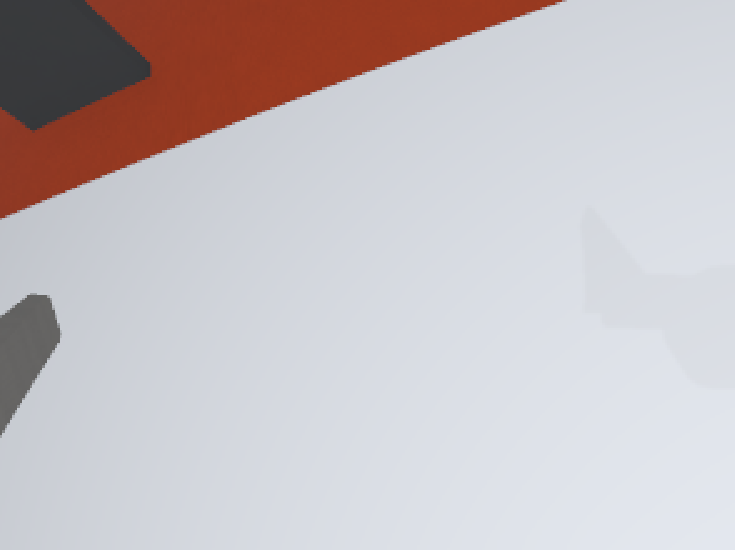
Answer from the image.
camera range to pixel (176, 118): 165.2 cm
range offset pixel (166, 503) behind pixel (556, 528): 6.8 cm
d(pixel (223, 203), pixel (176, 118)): 135.8 cm
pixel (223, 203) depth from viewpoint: 37.5 cm
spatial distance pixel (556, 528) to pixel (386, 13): 139.3 cm
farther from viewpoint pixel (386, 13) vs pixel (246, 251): pixel (386, 13)
